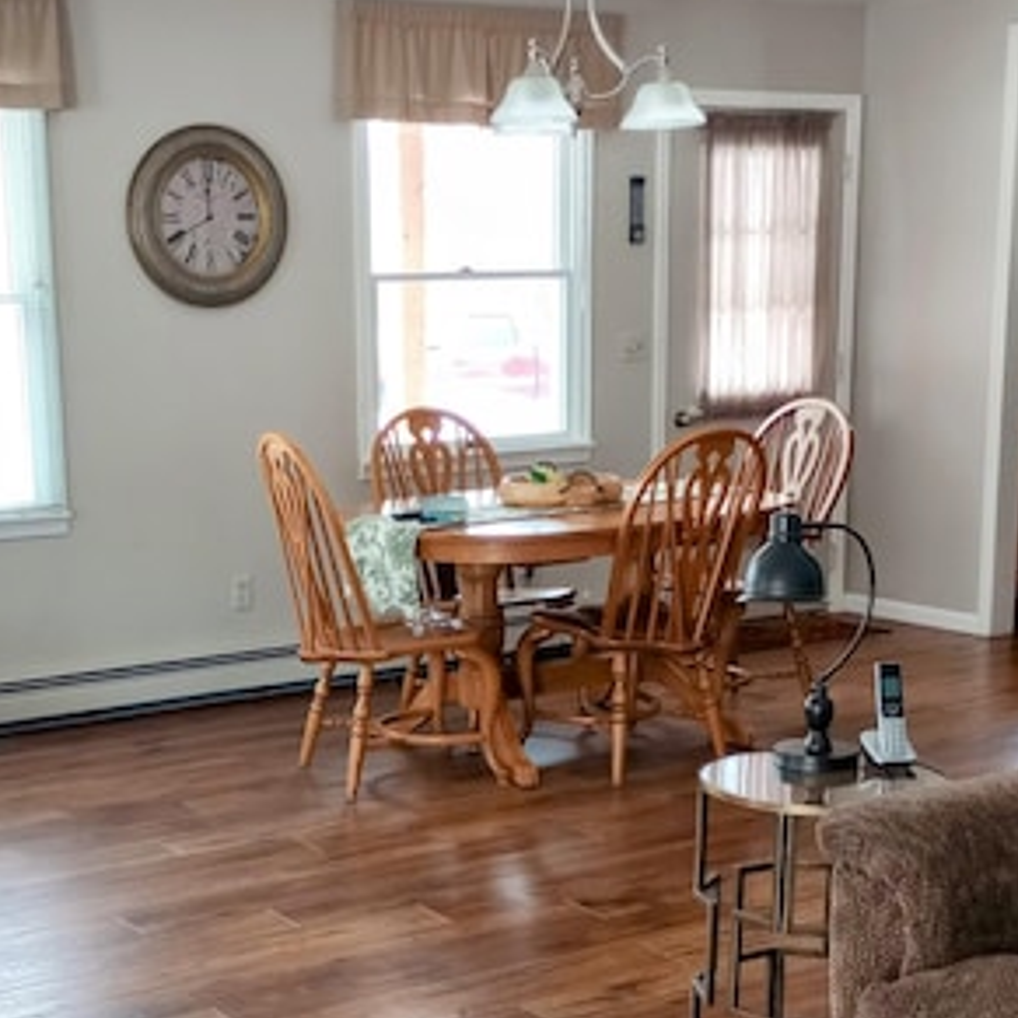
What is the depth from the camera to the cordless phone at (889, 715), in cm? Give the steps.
Edge pixels: (877, 661), (894, 770)
Real span parallel to the image plane ≈ 16.9 cm
Span in pixels = √((894 − 877)² + (770 − 661)²) = 110 px
Focal length ≈ 1820 px
Depth = focal length × real span / span in pixels = 1820 × 16.9 / 110 = 279.6 cm
